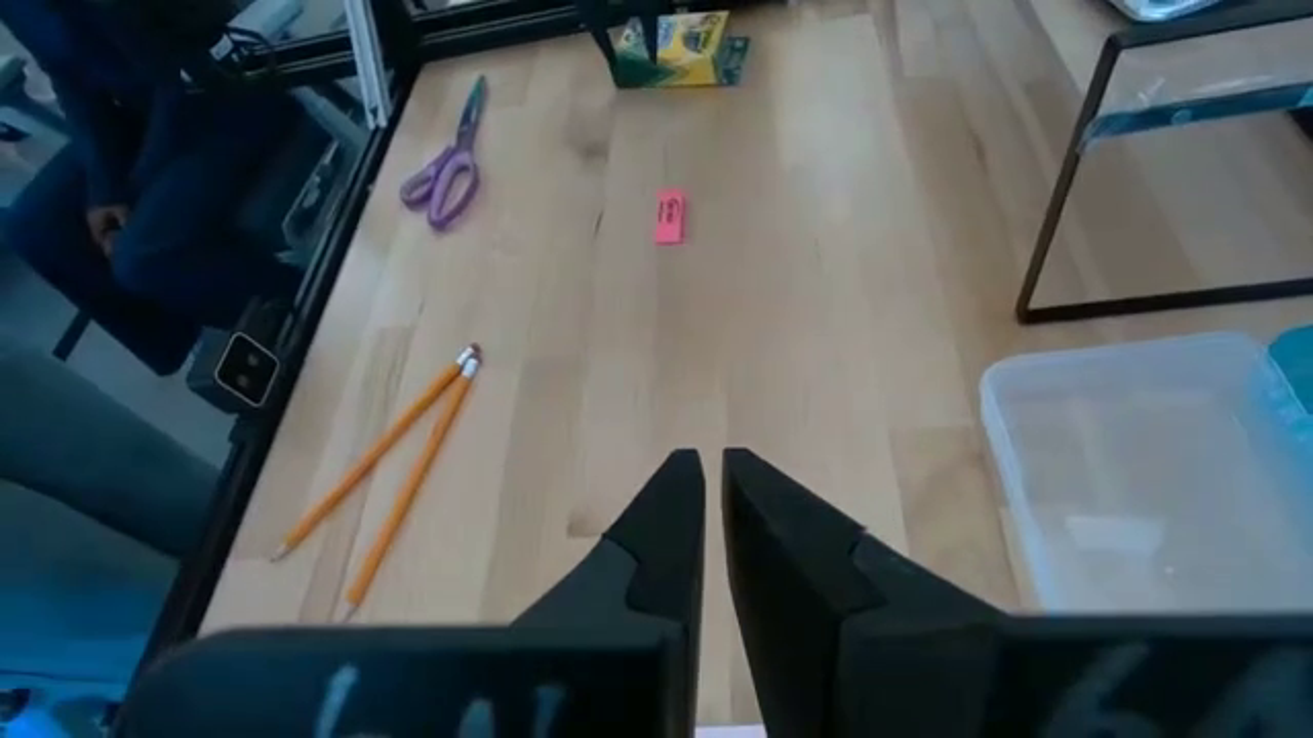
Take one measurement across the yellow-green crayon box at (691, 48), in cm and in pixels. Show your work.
Actual size: about 11.9 cm
Opposite edges: (615, 51), (744, 47)
Size in the image = sqrt((744 - 615)^2 + (51 - 47)^2) = 129 px
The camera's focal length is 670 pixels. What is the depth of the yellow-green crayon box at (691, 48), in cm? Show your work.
Depth = focal length * actual size / size in the image = 670 * 11.9 / 129 = 61.8 cm
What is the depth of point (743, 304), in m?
0.45
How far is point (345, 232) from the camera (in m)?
0.58
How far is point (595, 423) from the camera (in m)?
0.42
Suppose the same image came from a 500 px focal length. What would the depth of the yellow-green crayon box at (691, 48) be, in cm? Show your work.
Depth = focal length * actual size / size in the image = 500 * 11.9 / 129 = 46.1 cm
